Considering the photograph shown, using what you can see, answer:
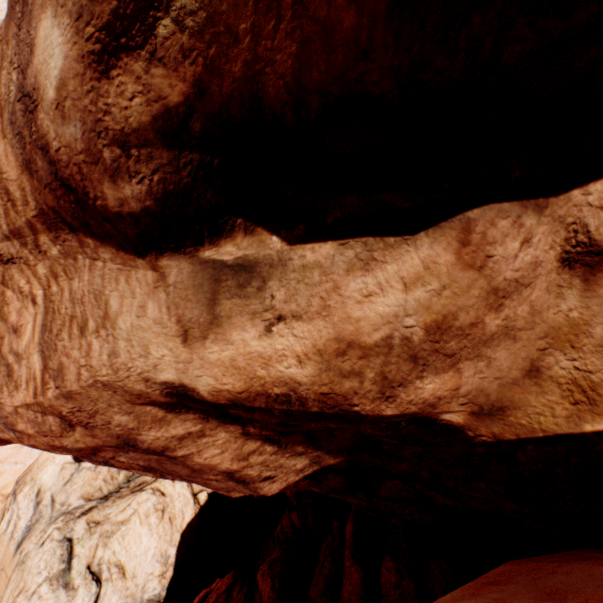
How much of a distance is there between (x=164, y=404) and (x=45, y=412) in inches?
61.6

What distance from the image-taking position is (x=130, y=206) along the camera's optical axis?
258 centimetres

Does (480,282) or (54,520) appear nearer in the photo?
(480,282)

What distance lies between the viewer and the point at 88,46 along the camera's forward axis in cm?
208

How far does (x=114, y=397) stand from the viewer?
365 cm

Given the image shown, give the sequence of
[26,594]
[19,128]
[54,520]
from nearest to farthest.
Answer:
1. [19,128]
2. [26,594]
3. [54,520]

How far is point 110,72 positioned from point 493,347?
12.2ft

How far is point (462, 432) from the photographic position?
3.10m

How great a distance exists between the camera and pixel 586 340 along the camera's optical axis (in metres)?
2.69

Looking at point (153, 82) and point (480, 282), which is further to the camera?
point (480, 282)

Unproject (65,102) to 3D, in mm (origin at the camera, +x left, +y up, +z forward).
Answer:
(1838, 1552, 2348)

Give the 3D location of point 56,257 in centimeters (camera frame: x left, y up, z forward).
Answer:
(287, 51, 352)

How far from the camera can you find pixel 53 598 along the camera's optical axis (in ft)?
31.5

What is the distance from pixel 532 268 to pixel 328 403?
2.17m

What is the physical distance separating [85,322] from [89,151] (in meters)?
1.88

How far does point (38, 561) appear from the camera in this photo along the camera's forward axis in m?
10.1

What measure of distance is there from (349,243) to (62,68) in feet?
8.36

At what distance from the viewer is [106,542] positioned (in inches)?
441

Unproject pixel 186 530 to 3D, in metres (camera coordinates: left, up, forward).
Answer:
(4.95, -9.84, 12.94)

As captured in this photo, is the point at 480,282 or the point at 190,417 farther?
the point at 190,417

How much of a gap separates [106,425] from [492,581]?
4329 mm

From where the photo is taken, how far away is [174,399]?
11.6ft

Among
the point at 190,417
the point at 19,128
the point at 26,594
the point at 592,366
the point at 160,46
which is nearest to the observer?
the point at 160,46
